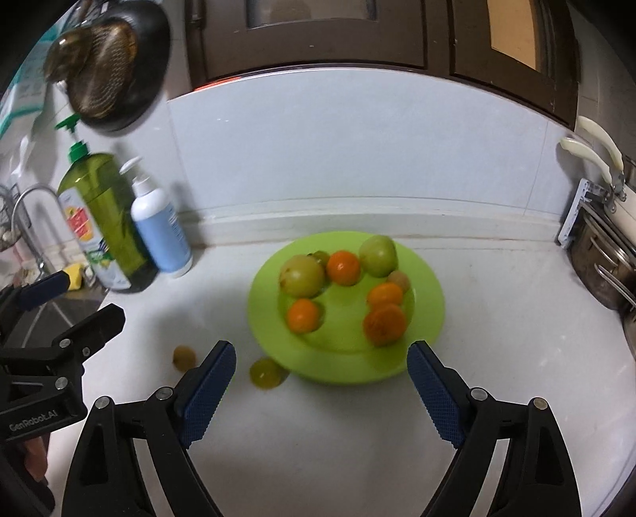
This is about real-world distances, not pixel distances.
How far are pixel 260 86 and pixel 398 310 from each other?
0.304 metres

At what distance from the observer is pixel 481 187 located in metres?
0.317

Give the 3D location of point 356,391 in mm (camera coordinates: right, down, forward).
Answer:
(32, 107, 205)

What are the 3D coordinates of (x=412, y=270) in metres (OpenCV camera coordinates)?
(0.114, -0.005, 0.292)

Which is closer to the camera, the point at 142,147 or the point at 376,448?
the point at 376,448

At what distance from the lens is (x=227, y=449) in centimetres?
16.3

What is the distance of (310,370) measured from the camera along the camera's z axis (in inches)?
8.03

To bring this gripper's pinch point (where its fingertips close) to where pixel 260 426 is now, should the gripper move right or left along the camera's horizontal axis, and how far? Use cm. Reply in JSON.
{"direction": "left", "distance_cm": 5.5}

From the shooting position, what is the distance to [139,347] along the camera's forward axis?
238 mm

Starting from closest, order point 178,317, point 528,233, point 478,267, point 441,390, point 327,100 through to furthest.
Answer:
point 441,390 → point 327,100 → point 178,317 → point 478,267 → point 528,233

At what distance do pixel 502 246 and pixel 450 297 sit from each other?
0.625ft

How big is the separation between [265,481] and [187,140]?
1.337 ft

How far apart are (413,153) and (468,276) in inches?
7.42

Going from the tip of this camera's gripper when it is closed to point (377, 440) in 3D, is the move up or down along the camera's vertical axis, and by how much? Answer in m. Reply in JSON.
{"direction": "down", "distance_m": 0.104}

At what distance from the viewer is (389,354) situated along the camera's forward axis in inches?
8.43

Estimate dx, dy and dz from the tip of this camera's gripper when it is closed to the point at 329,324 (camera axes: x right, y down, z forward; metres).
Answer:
(0.008, 0.017, 0.126)

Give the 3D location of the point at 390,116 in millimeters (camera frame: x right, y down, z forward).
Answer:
(89, -202, 259)

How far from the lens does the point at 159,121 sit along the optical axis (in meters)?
0.244

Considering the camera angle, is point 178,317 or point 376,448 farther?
point 178,317

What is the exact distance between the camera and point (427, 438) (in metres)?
0.163

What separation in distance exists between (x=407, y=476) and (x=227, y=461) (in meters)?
0.152

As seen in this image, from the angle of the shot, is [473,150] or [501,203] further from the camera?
[501,203]

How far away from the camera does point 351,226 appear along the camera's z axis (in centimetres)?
36.0

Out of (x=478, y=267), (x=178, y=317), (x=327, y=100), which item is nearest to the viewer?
(x=327, y=100)

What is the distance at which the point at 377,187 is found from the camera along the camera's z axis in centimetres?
33.2

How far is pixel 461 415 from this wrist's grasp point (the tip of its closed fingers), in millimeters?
83

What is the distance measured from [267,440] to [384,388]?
0.116m
